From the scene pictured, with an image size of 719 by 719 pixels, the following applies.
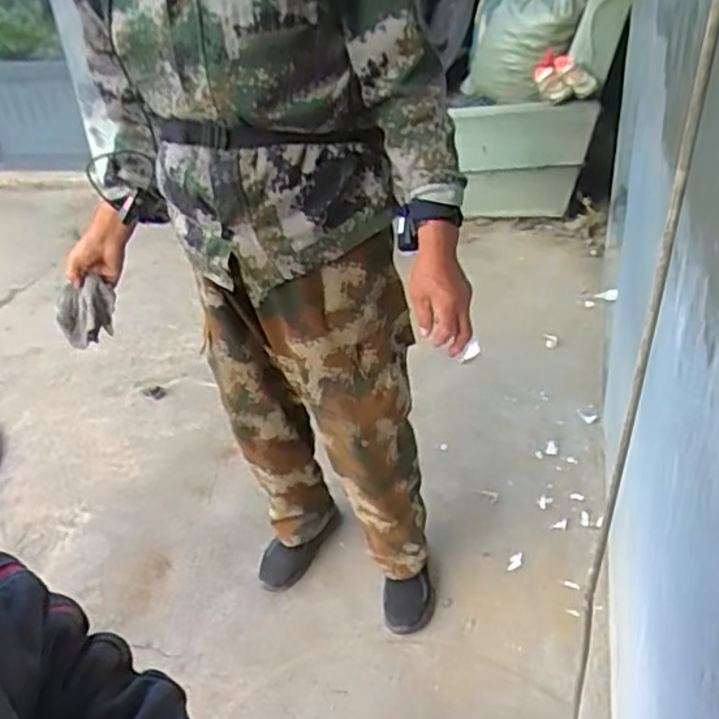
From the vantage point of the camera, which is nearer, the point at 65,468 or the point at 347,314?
the point at 347,314

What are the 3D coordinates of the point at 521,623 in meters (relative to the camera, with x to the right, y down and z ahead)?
(0.352, 0.573, 1.608)

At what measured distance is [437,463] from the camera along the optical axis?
6.615 ft

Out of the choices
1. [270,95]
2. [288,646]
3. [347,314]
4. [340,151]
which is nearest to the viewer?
[270,95]

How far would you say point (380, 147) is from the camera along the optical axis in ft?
3.793

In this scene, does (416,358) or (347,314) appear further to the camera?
(416,358)

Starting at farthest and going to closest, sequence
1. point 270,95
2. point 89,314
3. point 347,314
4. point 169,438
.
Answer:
point 169,438
point 89,314
point 347,314
point 270,95

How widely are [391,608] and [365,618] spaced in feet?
0.199

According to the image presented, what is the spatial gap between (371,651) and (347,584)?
216 mm

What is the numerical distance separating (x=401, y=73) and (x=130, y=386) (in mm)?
1658

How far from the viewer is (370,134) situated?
115.2 cm

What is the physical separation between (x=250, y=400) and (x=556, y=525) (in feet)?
2.761

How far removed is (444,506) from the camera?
1.880 metres

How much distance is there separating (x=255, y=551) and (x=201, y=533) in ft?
0.574

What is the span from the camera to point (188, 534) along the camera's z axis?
188.7 cm

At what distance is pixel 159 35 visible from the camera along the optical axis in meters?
1.074

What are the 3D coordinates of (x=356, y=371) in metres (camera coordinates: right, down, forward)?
(-0.006, 0.022, 1.322)

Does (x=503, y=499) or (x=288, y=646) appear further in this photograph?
(x=503, y=499)

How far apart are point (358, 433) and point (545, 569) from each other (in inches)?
26.57

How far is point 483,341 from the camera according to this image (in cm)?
264.5

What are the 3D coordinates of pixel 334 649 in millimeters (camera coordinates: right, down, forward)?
(-54, 618, 1578)

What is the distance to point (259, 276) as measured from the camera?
1208mm

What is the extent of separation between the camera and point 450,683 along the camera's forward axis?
1.512m
